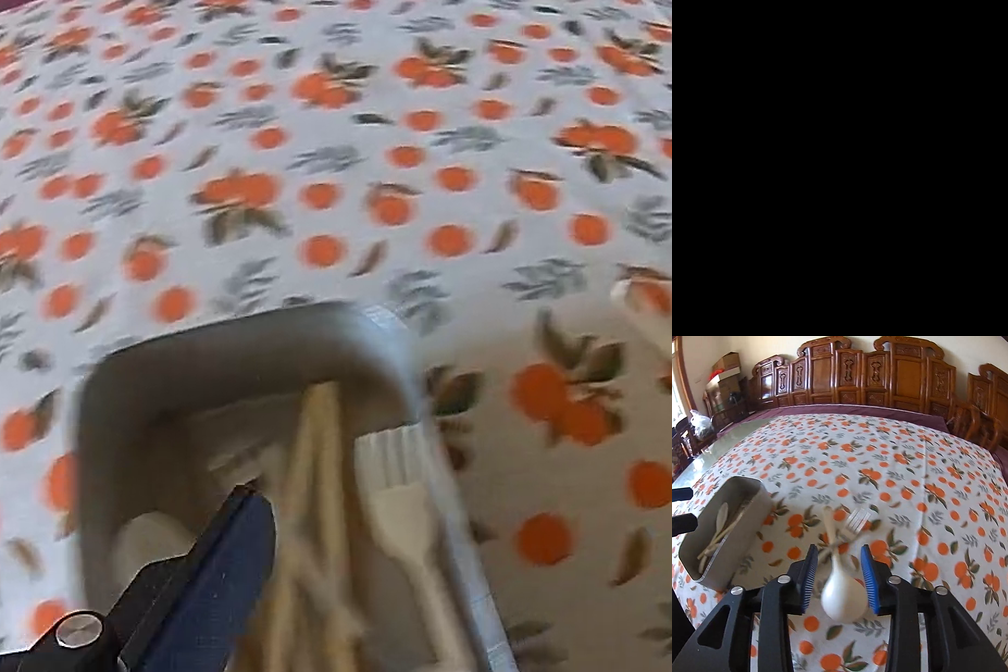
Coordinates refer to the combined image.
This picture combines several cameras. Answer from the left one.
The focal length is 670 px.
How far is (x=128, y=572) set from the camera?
0.222m

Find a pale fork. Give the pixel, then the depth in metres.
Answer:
[412,541], 0.234 metres

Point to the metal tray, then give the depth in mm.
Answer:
[114,402], 246 mm

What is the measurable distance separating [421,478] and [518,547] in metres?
0.044

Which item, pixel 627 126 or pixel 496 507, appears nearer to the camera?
pixel 496 507

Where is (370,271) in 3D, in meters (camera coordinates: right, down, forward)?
(0.016, -0.030, 0.316)

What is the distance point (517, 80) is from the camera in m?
0.394

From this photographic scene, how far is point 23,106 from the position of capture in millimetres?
454

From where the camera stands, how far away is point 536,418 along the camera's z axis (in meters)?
0.260

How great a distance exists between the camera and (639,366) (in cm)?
26.7

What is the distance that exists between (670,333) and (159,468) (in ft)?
0.749

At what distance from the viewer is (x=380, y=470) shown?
23.8 centimetres

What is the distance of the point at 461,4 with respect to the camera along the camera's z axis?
0.461 meters

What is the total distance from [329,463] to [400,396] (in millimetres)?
38

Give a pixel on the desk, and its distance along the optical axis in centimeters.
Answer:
(397,96), 39.4 centimeters

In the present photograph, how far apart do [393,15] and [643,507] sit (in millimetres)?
388

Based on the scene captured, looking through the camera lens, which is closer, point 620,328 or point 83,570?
point 83,570

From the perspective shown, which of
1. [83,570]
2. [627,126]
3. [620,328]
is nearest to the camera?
[83,570]

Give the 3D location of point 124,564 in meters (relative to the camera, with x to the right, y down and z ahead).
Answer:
(-0.079, 0.080, 0.223)

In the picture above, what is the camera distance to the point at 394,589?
0.746ft
